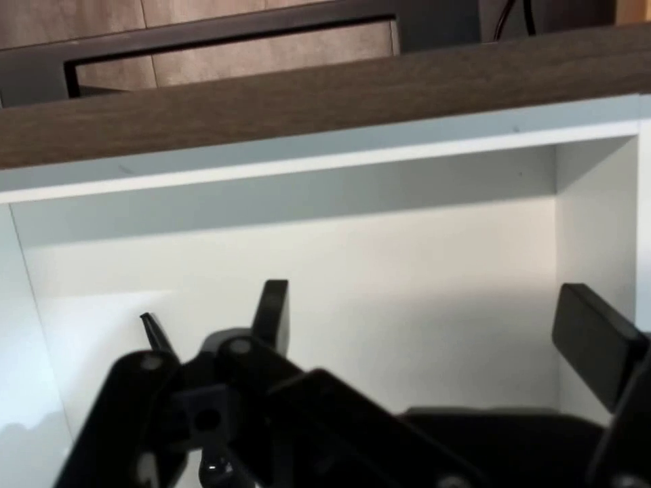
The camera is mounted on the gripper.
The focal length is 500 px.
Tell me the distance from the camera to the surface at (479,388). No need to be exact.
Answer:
0.28 metres.
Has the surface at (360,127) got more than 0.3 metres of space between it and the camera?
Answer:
Nope.
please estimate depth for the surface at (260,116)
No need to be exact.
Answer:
0.15 metres.
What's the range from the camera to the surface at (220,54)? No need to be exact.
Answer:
0.92 metres.
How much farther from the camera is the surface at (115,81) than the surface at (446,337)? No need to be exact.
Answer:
0.69 metres.
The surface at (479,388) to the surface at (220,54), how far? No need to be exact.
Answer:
0.83 metres.
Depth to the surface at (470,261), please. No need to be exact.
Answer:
0.26 metres.
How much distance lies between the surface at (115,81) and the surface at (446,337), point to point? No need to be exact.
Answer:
0.91 metres.
